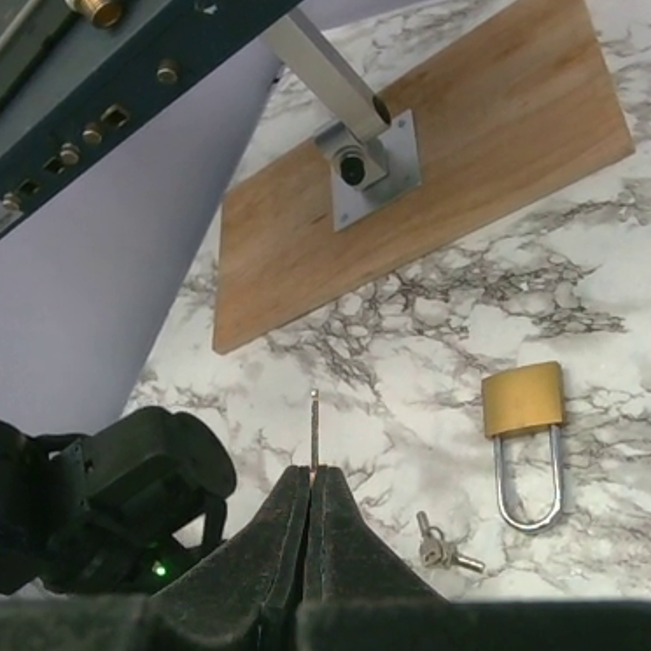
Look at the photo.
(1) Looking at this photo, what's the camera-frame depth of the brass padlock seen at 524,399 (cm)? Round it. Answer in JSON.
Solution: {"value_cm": 47}
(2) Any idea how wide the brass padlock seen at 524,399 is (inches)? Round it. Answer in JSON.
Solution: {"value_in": 2}
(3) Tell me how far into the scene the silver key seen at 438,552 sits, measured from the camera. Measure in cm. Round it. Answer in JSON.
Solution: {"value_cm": 48}
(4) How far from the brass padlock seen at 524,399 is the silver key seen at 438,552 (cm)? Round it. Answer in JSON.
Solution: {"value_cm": 12}
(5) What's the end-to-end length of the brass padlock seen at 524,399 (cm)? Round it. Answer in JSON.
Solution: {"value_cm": 11}
